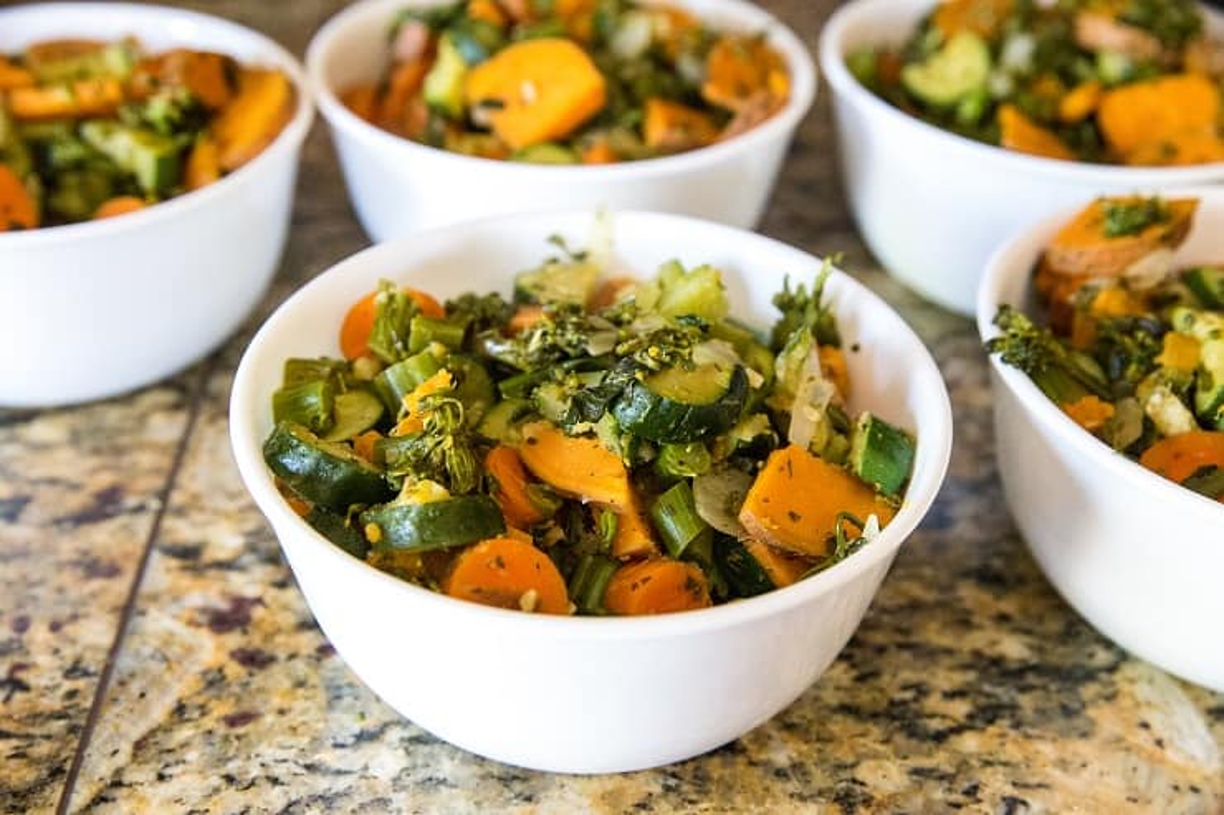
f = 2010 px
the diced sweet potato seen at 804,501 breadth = 2.2 cm
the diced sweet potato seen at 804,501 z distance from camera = 39.7 cm
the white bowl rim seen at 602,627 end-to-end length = 13.1 cm
